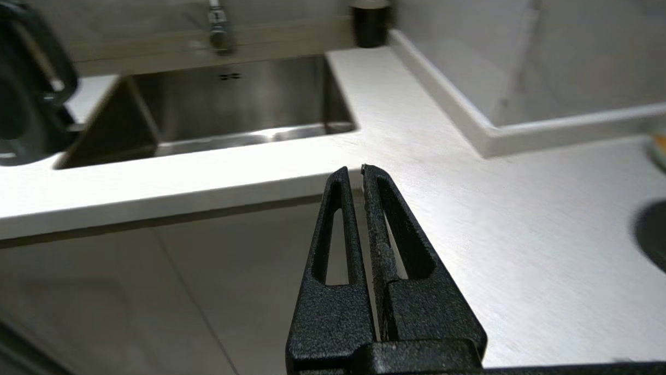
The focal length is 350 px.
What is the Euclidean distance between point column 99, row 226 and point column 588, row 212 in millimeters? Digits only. 662
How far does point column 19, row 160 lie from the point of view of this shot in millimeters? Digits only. 545
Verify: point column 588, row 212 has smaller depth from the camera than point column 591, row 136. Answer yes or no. yes
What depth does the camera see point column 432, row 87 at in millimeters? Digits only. 650
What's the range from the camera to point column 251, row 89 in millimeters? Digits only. 893
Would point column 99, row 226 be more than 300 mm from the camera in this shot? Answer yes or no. yes
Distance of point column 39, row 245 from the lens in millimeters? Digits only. 513
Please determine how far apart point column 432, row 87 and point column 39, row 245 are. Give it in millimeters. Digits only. 688
